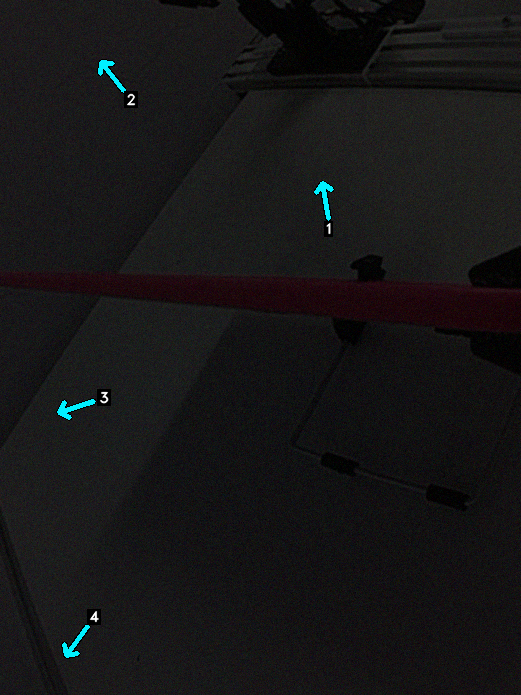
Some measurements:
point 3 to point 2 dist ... 48.9 centimetres
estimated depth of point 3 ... 72.0 centimetres
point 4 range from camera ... 49.7 centimetres
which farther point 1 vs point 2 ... point 2
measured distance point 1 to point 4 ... 55.3 centimetres
